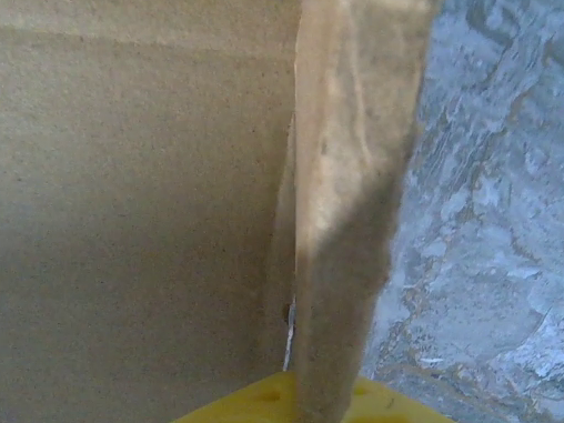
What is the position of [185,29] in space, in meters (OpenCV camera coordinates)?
(-0.024, -0.045, 0.110)

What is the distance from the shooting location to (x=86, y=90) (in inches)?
4.51

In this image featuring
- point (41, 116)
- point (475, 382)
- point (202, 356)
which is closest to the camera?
point (41, 116)

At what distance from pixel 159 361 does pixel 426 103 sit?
0.155 metres

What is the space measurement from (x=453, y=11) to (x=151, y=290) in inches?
7.09

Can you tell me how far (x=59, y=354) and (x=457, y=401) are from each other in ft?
0.534

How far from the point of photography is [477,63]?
0.199 metres

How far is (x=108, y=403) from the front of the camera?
141 mm

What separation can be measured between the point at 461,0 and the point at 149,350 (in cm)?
20.0

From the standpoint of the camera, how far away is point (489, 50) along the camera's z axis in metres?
0.199

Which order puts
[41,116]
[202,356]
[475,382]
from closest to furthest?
[41,116]
[202,356]
[475,382]

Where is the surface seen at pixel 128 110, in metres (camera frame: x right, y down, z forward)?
(-0.040, -0.026, 0.116)

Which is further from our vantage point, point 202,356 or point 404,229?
point 404,229

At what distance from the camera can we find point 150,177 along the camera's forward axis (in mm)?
120

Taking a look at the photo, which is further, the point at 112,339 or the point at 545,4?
the point at 545,4

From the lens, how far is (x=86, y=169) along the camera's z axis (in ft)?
0.393

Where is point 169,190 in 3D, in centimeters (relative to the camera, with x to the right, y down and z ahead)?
(-3.1, -0.6, 12.1)

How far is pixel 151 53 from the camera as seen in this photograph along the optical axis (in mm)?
112

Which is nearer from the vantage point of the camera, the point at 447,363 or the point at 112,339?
the point at 112,339

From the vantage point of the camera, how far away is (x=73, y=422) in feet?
0.470

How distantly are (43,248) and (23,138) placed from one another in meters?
0.031

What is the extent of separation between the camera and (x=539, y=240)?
0.633 ft
